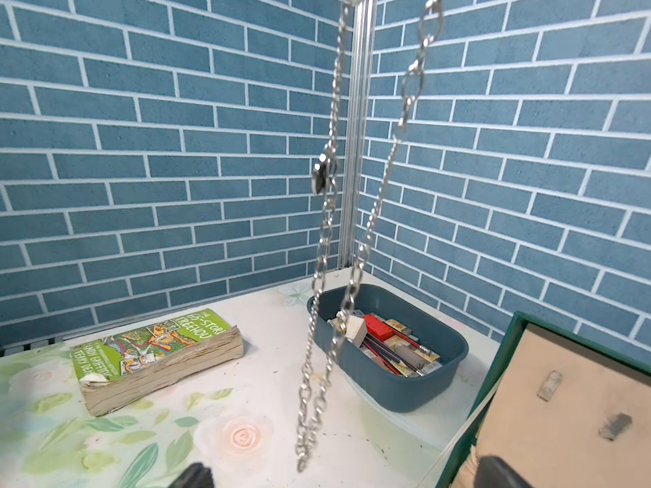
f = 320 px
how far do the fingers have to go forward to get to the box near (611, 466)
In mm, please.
80 millimetres forward.

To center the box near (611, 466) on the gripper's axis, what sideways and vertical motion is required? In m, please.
To center the box near (611, 466) on the tool axis, the gripper moves 0.182 metres to the right and 0.104 metres down.

